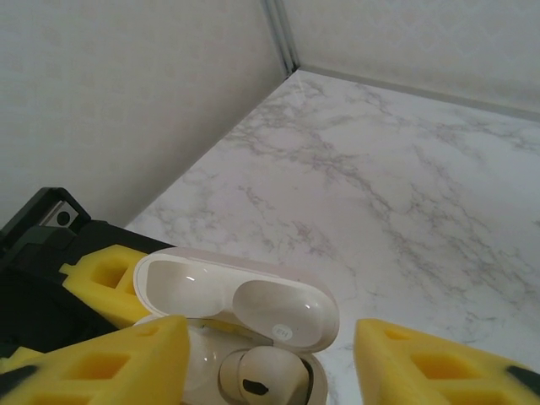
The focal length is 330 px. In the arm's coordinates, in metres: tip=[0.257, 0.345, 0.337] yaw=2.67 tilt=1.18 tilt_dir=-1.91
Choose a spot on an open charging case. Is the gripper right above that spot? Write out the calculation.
Open charging case: at (241, 305)
Where the gripper would land: (271, 331)
Gap right in the picture: about -0.007 m
Gap up in the picture: about 0.007 m
Picture right, in the arm's axes = (cos(yaw), sin(yaw)) = (cos(2.67), sin(2.67)) = (-0.891, 0.454)
Picture up, in the arm's axes = (-sin(yaw), cos(yaw)) = (-0.454, -0.891)
Move = gap right * picture right + gap up * picture up = -0.007 * (-0.891, 0.454) + 0.007 * (-0.454, -0.891) = (0.003, -0.009) m
New position = tip + move = (0.257, 0.345) + (0.003, -0.009) = (0.260, 0.336) m
Length of the move = sqrt(0.003^2 + (-0.009)^2) = 0.009 m
Lined up (within 0.02 m)? 0.009 < 0.02, so yes
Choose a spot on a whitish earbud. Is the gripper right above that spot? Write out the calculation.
Whitish earbud: at (262, 380)
Where the gripper would land: (271, 331)
Gap right in the picture: about -0.003 m
Gap up in the picture: about -0.012 m
Picture right, in the arm's axes = (cos(yaw), sin(yaw)) = (cos(2.67), sin(2.67)) = (-0.891, 0.454)
Picture up, in the arm's axes = (-sin(yaw), cos(yaw)) = (-0.454, -0.891)
Move = gap right * picture right + gap up * picture up = -0.003 * (-0.891, 0.454) + (-0.012) * (-0.454, -0.891) = (0.008, 0.009) m
New position = tip + move = (0.257, 0.345) + (0.008, 0.009) = (0.265, 0.354) m
Length of the move = sqrt(0.008^2 + 0.009^2) = 0.012 m
Lined up (within 0.02 m)? 0.012 < 0.02, so yes
